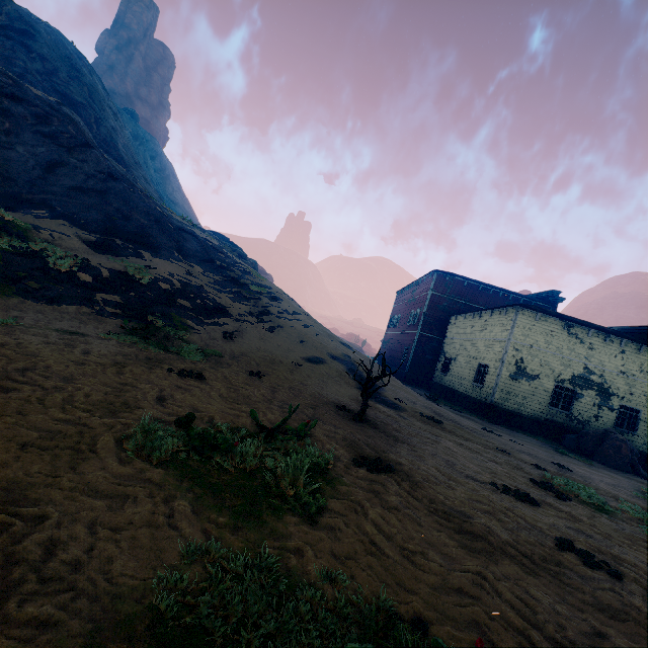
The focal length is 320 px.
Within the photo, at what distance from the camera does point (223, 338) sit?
44.6ft

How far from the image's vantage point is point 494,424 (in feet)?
60.7

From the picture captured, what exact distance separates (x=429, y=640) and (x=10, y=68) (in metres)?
37.3

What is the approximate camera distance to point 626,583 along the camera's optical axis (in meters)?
4.11

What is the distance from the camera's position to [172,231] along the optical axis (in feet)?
65.0

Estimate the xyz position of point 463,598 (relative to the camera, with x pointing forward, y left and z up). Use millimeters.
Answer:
(2891, -1242, -2453)

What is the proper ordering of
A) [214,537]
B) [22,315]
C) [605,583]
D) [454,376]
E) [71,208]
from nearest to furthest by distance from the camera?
[214,537] → [605,583] → [22,315] → [71,208] → [454,376]

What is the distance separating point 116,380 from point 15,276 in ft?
23.8

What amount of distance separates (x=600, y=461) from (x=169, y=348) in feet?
66.1

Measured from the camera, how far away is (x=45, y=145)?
1689 centimetres

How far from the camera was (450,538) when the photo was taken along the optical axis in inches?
152

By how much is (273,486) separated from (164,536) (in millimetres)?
1398

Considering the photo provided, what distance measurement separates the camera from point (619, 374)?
19.3 metres

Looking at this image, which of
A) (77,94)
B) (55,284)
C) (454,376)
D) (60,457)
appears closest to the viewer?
(60,457)

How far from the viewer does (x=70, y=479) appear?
9.22 feet

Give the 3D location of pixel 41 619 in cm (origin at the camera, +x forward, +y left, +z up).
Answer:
(170, 149, -155)

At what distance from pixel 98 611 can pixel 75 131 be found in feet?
80.8

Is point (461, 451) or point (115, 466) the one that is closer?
point (115, 466)

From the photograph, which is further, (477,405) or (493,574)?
(477,405)

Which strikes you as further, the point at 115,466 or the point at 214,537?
the point at 115,466

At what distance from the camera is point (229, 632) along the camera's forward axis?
1873 mm

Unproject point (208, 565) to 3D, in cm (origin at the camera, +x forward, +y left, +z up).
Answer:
(230, 82, -171)

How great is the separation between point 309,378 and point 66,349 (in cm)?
742
